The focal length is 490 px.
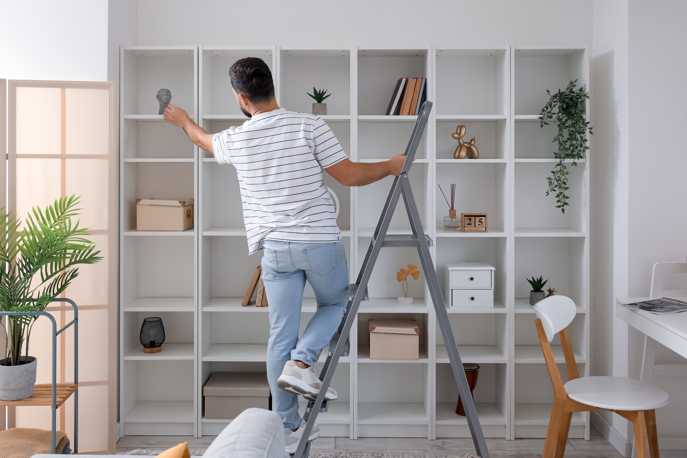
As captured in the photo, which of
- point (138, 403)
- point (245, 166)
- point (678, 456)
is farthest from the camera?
point (138, 403)

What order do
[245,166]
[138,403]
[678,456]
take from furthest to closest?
1. [138,403]
2. [678,456]
3. [245,166]

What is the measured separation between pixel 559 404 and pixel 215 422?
1.80m

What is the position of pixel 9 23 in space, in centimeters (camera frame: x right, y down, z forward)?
(-183, -112, 268)

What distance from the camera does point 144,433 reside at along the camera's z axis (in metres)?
2.78

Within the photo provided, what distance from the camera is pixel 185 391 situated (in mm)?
3004

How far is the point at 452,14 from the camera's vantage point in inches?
117

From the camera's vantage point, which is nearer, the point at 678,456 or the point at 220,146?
the point at 220,146

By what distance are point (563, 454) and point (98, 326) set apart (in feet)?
7.59

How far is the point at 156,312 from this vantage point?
2992 mm

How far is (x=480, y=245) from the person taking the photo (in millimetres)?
3002

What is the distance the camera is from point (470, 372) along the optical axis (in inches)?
110

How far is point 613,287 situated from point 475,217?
833 mm

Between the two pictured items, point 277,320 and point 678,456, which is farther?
point 678,456

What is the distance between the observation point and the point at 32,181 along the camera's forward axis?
247 centimetres

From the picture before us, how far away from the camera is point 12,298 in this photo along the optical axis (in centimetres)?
213

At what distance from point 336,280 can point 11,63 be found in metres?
2.26

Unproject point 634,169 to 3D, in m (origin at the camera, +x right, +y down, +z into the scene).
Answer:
(1.50, -0.31, 2.52)

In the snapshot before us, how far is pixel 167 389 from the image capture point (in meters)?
3.00

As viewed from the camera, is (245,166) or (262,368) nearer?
(245,166)

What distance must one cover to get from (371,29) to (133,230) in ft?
6.00

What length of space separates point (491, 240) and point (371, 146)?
0.93 m

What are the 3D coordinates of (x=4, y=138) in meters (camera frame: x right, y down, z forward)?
(-1.67, -0.45, 2.42)
